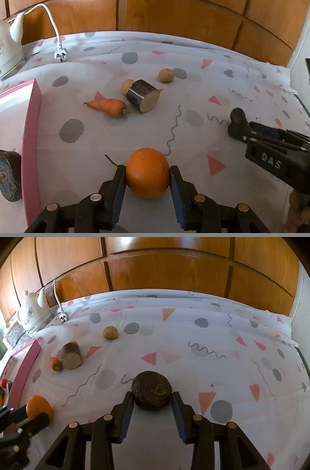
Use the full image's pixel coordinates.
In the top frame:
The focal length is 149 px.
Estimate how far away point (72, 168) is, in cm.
12.4
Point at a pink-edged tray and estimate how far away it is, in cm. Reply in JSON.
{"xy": [32, 130], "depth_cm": 12.5}
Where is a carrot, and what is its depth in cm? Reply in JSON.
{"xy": [109, 106], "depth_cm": 16.5}
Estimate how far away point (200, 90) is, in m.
0.238
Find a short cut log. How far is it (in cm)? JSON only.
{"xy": [143, 96], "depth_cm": 16.4}
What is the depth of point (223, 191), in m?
0.128
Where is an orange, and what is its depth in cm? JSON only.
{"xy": [147, 175], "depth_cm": 10.3}
